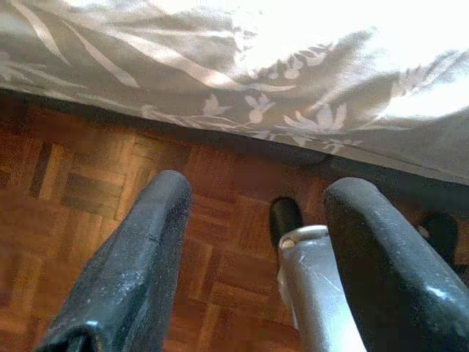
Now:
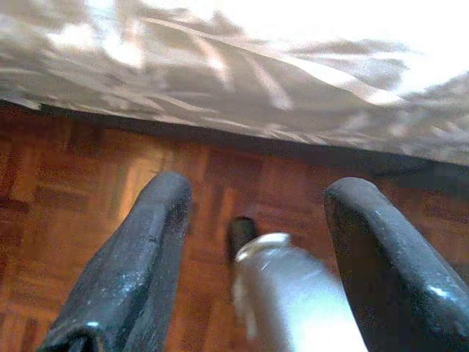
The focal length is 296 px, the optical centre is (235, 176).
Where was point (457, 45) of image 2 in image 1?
[274, 24]
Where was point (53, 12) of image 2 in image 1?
out of view
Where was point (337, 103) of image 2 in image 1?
[180, 84]
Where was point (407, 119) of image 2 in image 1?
[256, 105]
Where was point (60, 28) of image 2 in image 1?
out of view
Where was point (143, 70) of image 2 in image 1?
out of view
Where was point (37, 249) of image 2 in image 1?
out of view
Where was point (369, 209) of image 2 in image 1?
on the gripper
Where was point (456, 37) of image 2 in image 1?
[272, 16]
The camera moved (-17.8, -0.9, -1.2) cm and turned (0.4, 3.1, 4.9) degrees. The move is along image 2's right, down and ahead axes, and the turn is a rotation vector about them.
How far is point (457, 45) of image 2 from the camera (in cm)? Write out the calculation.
Match in image 1: (274, 24)
Lens distortion: small
Corrected for the turn = (274, 24) rotated by (-0.4, -3.1, -4.9) degrees = (245, 25)
Shift in x = 245 - 457 = -212 px
Pixels from centre = 245 - 235 = 10 px
Depth = (focal length * move right - pixels from centre * move ahead) / shift = (296 * (-17.8) - 10 * (-1.2)) / (-212) = (-5268.8 - (-12)) / (-212) = -5256.8 / (-212) = 24.8 cm
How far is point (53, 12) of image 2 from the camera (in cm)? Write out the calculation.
Match in image 1: out of view, so can't triangulate
Depth by eye: about 25.1 cm
